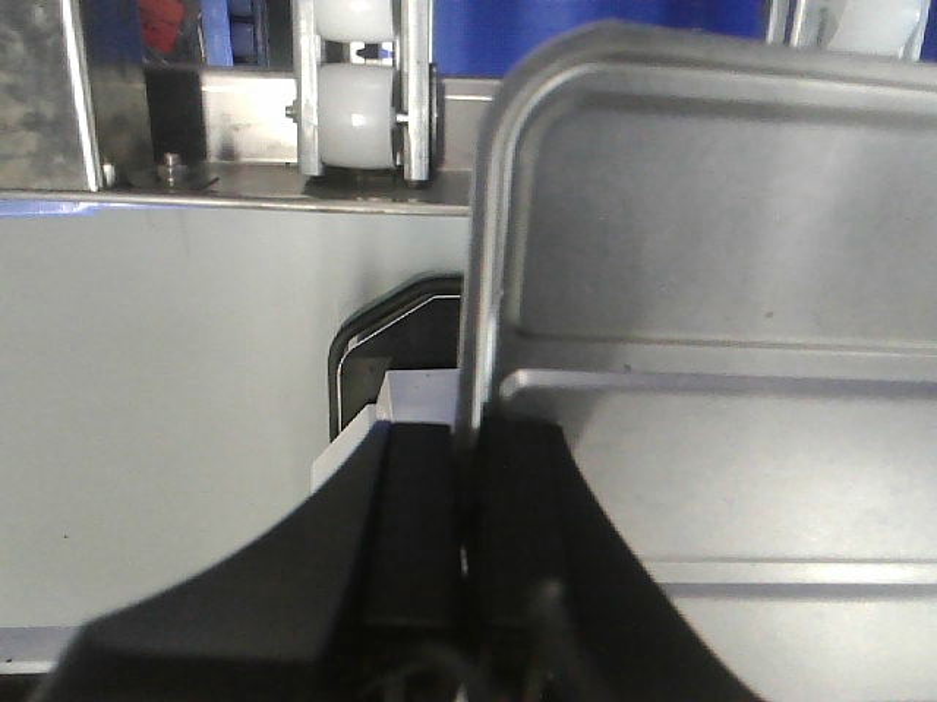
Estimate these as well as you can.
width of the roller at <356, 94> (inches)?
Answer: ~0.9 in
